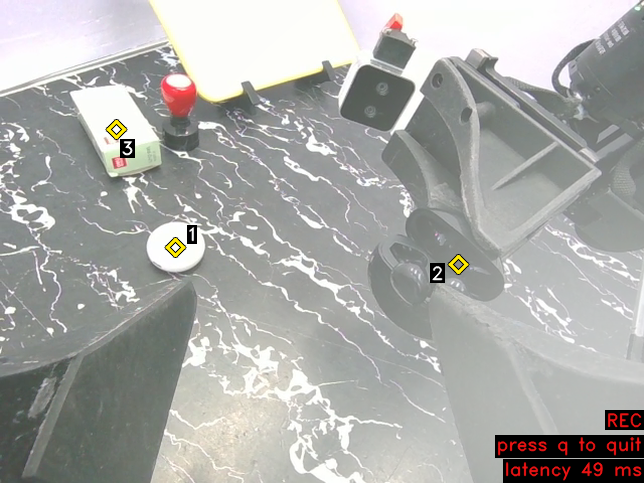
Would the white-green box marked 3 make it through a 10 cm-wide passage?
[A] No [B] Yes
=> B
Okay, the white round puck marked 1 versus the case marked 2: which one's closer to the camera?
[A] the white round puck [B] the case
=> B
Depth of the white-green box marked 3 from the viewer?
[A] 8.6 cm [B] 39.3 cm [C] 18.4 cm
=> B
